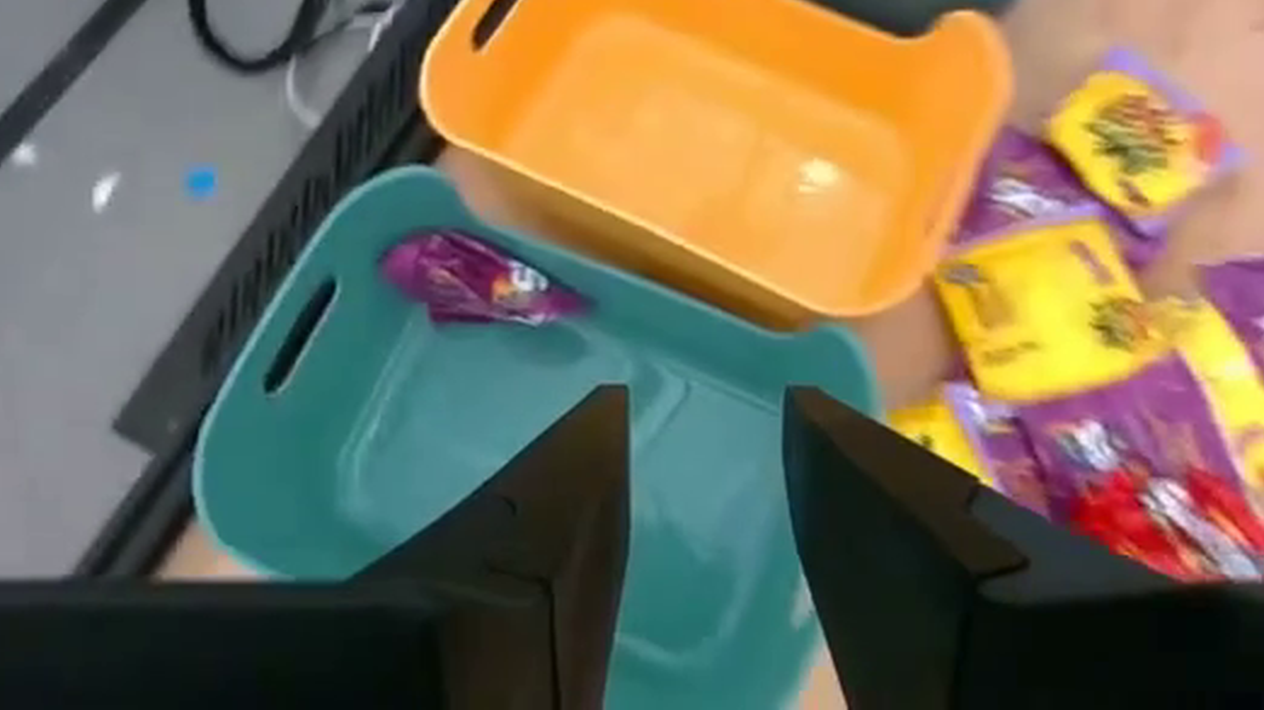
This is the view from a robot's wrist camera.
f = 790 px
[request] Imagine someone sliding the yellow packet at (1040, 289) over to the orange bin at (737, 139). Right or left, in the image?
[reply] left
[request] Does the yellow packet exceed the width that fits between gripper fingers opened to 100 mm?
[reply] No
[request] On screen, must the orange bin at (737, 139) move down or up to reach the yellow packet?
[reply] down
